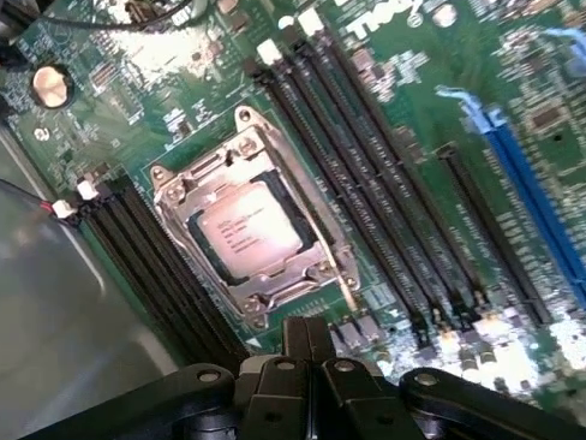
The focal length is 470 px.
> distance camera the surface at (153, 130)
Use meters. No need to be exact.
Roughly 0.23 m.
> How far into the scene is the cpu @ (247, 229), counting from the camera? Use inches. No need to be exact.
Roughly 9 in.
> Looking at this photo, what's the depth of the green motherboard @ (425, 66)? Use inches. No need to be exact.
Roughly 8 in.
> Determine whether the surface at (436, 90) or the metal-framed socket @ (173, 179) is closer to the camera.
The surface at (436, 90).
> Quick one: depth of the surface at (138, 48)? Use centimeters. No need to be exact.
Roughly 22 cm.
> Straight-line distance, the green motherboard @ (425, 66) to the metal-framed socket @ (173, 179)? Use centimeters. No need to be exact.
Roughly 13 cm.
